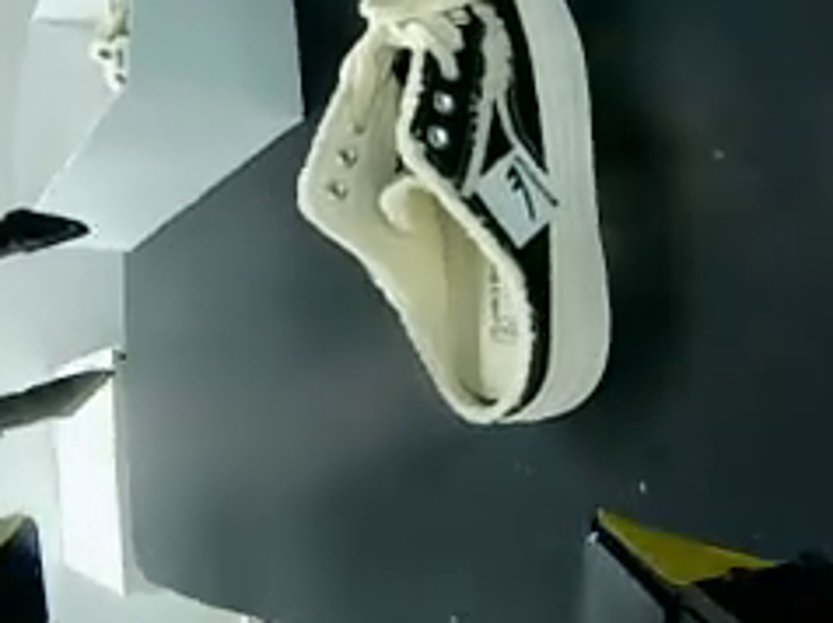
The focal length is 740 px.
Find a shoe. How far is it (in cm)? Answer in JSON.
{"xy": [470, 169], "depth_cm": 29.6}
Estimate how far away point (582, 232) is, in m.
0.312
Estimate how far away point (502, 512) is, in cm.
35.7
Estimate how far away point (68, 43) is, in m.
0.830
